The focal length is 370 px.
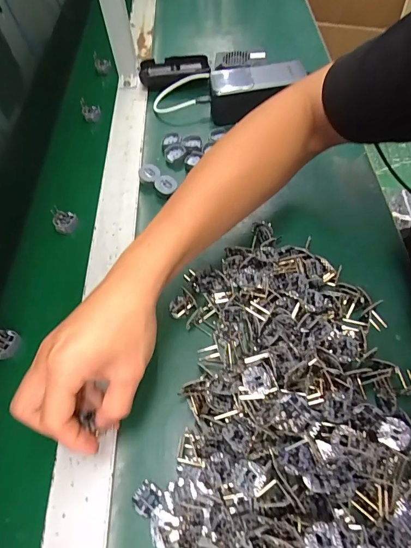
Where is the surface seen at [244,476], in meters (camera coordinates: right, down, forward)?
(0.029, 0.150, 0.274)

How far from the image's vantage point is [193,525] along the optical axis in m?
0.274

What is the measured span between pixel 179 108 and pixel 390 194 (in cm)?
91.2

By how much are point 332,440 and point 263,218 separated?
0.247 m

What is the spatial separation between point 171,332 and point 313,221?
0.683ft

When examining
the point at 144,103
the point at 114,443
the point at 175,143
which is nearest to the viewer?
the point at 114,443

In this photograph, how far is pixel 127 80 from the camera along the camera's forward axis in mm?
594

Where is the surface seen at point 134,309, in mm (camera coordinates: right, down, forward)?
(-52, 26, 271)

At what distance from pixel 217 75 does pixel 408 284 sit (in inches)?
14.24

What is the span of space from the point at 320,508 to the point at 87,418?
186 millimetres

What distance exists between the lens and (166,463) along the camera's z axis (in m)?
0.305

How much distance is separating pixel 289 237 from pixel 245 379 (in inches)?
6.81

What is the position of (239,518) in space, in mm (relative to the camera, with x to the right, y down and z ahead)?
(25, 179, 271)

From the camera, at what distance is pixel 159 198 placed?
45.4 centimetres

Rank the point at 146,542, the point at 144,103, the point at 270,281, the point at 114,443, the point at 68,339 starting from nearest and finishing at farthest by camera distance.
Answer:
the point at 68,339, the point at 146,542, the point at 114,443, the point at 270,281, the point at 144,103

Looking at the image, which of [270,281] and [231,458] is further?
[270,281]

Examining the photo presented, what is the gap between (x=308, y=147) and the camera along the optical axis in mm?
349

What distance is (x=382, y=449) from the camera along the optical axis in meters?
0.276

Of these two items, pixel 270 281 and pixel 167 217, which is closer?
pixel 167 217

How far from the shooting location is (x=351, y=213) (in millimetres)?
440

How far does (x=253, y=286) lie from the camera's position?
364 millimetres

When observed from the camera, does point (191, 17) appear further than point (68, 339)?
Yes

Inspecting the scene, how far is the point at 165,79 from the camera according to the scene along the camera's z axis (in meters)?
0.607
